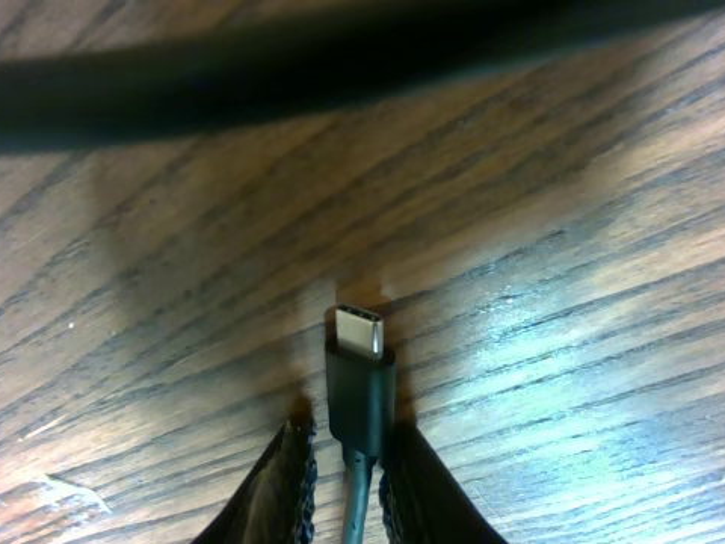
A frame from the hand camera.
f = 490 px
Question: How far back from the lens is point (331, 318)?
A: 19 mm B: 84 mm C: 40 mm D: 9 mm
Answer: B

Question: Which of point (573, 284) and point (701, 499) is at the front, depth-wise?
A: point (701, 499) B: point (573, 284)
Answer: B

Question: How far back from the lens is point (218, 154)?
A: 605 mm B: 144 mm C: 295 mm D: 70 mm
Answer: D

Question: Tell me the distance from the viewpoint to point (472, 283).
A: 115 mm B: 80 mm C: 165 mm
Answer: B

